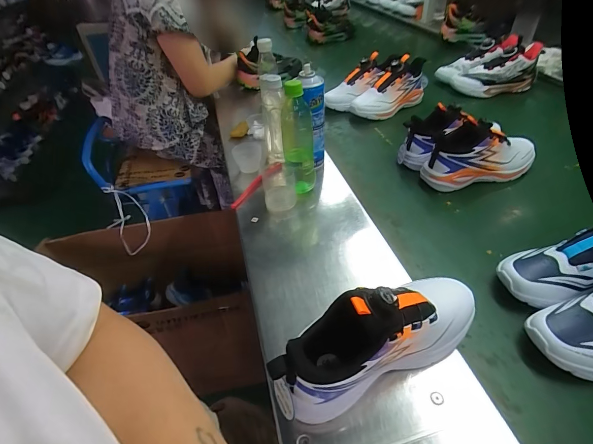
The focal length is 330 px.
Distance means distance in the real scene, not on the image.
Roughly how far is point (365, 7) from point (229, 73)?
131.8 centimetres

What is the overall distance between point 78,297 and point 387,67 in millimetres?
947

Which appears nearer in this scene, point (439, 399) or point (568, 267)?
point (439, 399)

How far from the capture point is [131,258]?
1.099m

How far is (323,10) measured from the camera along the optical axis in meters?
1.494

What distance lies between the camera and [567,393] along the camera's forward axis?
0.394m

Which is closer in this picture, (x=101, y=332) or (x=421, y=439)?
(x=101, y=332)

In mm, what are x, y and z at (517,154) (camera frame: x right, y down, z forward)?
(457, -139, 681)

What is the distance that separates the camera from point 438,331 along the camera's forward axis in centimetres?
37.0

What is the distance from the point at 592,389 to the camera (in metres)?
0.394

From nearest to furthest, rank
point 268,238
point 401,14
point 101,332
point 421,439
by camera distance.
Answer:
point 101,332 → point 421,439 → point 268,238 → point 401,14

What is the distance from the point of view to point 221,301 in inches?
30.76

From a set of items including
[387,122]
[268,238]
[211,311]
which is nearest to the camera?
[268,238]

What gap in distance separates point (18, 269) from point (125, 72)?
0.936 metres

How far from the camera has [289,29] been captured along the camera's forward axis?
174.9 cm

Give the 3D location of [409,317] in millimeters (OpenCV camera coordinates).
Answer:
(119, 100, 346)

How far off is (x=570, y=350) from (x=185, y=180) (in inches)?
38.51

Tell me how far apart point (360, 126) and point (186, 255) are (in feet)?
2.330

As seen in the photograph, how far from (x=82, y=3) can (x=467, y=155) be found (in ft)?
5.656

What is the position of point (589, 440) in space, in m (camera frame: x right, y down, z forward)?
(0.323, 0.241, 0.363)

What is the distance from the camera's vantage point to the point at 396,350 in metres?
0.338

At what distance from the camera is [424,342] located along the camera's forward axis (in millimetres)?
365

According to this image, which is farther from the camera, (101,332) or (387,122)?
(387,122)
